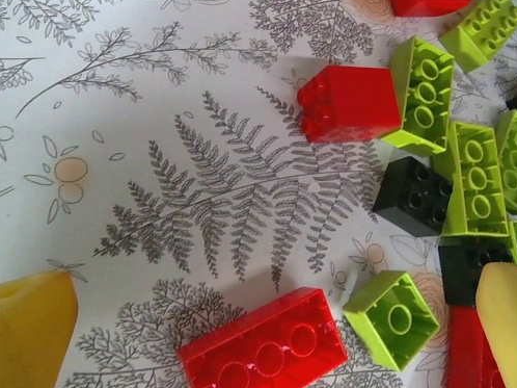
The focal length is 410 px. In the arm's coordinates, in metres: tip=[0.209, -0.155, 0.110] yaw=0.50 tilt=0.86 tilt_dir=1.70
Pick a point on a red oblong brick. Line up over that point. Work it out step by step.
Red oblong brick: pixel (263, 352)
Going straight down, the gripper lands at: (190, 284)
Offset right in the image ~ 0.027 m
Offset up in the image ~ -0.026 m
Image right, in the arm's axes = (cos(yaw), sin(yaw)) = (cos(0.50), sin(0.50)) = (0.878, 0.479)
Image up, in the arm's axes = (-sin(yaw), cos(yaw)) = (-0.479, 0.878)
Move = offset right * image right + offset up * image up = 0.027 * (0.878, 0.479) + (-0.026) * (-0.479, 0.878) = (0.036, -0.010) m
New position = tip + move = (0.209, -0.155) + (0.036, -0.010) = (0.245, -0.165) m
Distance to move = sqrt(0.036**2 + (-0.010)**2) = 0.037 m
Lined up before the move (within 0.02 m)? 0.037 >= 0.02, so no
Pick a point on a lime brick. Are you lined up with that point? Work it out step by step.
Lime brick: pixel (391, 317)
Going straight down, the gripper lands at: (190, 284)
Offset right in the image ~ 0.094 m
Offset up in the image ~ -0.016 m
Image right, in the arm's axes = (cos(yaw), sin(yaw)) = (cos(0.50), sin(0.50)) = (0.878, 0.479)
Image up, in the arm's axes = (-sin(yaw), cos(yaw)) = (-0.479, 0.878)
Move = offset right * image right + offset up * image up = 0.094 * (0.878, 0.479) + (-0.016) * (-0.479, 0.878) = (0.090, 0.031) m
New position = tip + move = (0.209, -0.155) + (0.090, 0.031) = (0.299, -0.124) m
Distance to move = sqrt(0.090**2 + 0.031**2) = 0.095 m
Lined up (within 0.02 m)? 0.095 >= 0.02, so no
